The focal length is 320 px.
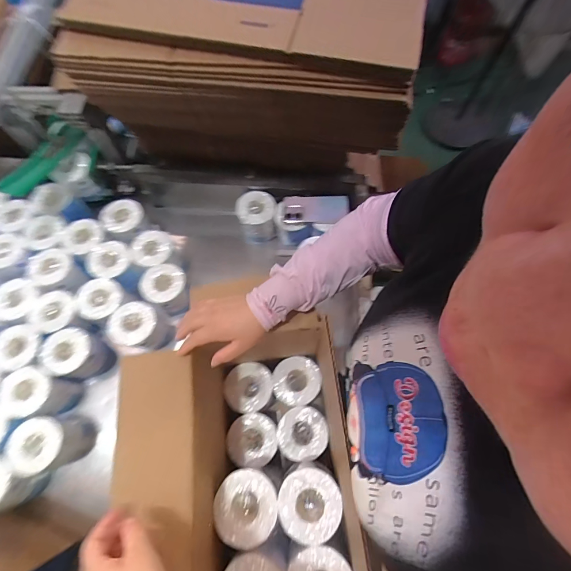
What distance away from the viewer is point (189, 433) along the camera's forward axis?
469 mm

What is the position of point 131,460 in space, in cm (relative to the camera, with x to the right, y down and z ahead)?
(-20.7, 23.5, 43.3)

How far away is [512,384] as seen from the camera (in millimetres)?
210

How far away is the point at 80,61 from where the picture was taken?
1.831 ft

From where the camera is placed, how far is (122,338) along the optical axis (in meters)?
0.721

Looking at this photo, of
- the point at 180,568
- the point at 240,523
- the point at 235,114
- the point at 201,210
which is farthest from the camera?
the point at 201,210

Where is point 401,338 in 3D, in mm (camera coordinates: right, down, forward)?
(104, 47, 290)

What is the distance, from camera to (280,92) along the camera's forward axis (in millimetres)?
570

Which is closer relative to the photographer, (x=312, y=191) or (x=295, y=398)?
(x=295, y=398)

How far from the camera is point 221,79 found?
56.4cm

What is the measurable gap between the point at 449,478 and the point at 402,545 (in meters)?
0.060

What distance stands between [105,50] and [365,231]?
1.836 feet

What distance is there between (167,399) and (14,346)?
49.5cm

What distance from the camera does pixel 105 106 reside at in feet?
2.127

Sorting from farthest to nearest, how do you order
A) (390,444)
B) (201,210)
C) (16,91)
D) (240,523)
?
(201,210) > (16,91) > (240,523) > (390,444)

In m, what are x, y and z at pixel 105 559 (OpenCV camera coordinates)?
(-0.189, 0.287, 0.337)

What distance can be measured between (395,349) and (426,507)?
119mm

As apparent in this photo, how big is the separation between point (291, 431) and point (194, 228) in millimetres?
735

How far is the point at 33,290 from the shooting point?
767mm

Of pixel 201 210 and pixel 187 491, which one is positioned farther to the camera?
pixel 201 210

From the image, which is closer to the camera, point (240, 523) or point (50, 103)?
point (240, 523)

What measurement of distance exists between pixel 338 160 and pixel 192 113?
1.178 ft

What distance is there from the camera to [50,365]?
698mm
